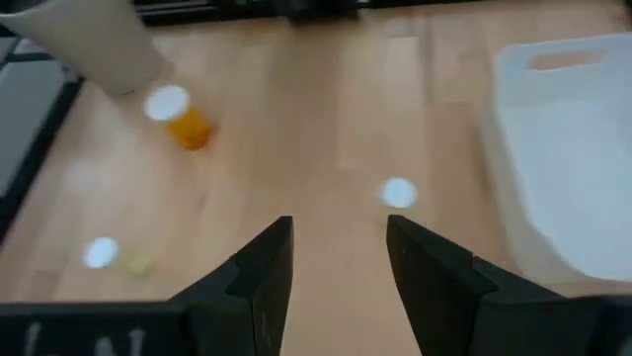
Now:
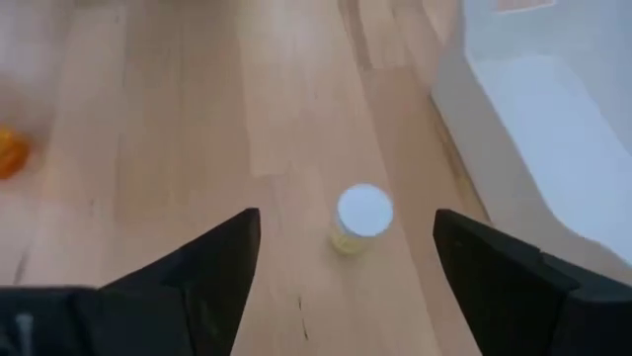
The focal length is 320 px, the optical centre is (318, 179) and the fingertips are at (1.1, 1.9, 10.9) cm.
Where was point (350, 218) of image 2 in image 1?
[388, 196]
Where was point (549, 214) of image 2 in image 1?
[529, 220]
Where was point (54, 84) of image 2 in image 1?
[226, 93]
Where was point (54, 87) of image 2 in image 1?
[226, 95]
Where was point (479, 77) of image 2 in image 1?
[500, 120]
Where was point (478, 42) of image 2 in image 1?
[510, 93]
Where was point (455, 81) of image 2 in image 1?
[490, 121]
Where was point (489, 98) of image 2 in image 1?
[504, 137]
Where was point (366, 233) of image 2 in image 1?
[396, 206]
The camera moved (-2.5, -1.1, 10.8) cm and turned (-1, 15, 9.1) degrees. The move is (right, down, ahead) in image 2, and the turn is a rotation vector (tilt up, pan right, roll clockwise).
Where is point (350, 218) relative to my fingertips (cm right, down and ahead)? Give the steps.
Same point in image 1: (388, 196)
Lens distortion: small
With the camera's turn undone = (388, 196) rotated by (1, -15, -9.1) degrees = (305, 186)
Disparity in x = 305 - 350 = -45 px
Pixels from centre = 305 - 318 = -13 px
Depth = (focal length · move right - pixels from centre · move ahead) / disparity = (320 · (-2.5) - (-13) · 10.8) / (-45) = (-800 - (-140.4)) / (-45) = -659.6 / (-45) = 14.7 cm
Right of the camera = (x - centre x) · depth / focal length = (350 - 318) · 14.7 / 320 = 1.5 cm
Down from the camera = (y - centre y) · depth / focal length = (218 - 179) · 14.7 / 320 = 1.8 cm
From the fingertips = (right, down, depth) - fingertips = (1.5, 1.8, 14.7) - (1.1, 1.9, 10.9) = (0.4, -0.1, 3.8) cm
Between the fingers? no
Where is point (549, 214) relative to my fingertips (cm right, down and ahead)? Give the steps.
Same point in image 1: (529, 220)
Lens distortion: small
With the camera's turn undone = (529, 220) rotated by (1, -15, -9.1) degrees = (427, 186)
Disparity in x = 427 - 549 = -122 px
Pixels from centre = 427 - 318 = 109 px
Depth = (focal length · move right - pixels from centre · move ahead) / disparity = (320 · (-2.5) - 109 · 10.8) / (-122) = (-800 - 1177.2) / (-122) = -1977.2 / (-122) = 16.2 cm
Right of the camera = (x - centre x) · depth / focal length = (549 - 318) · 16.2 / 320 = 11.7 cm
Down from the camera = (y - centre y) · depth / focal length = (214 - 179) · 16.2 / 320 = 1.8 cm
From the fingertips = (right, down, depth) - fingertips = (11.7, 1.8, 16.2) - (1.1, 1.9, 10.9) = (10.6, -0.1, 5.3) cm
Between the fingers? no
